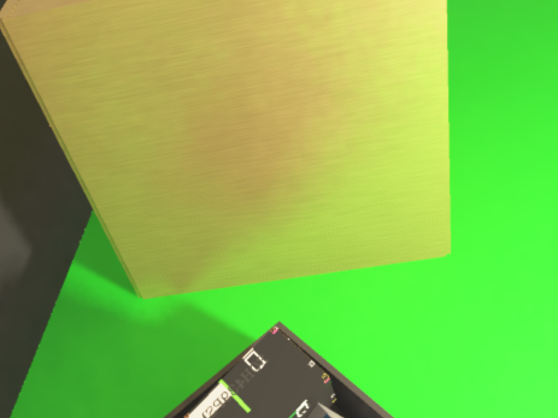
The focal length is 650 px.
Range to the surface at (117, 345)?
around 32.9in
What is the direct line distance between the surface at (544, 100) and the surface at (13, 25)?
around 31.0in
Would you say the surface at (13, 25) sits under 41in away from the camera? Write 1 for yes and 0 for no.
1
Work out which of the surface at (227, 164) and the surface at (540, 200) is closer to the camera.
the surface at (227, 164)
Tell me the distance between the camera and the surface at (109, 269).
around 36.9in
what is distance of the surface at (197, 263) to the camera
around 33.0in
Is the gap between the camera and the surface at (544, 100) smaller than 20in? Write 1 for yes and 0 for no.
0
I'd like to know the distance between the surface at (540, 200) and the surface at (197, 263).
around 18.1in
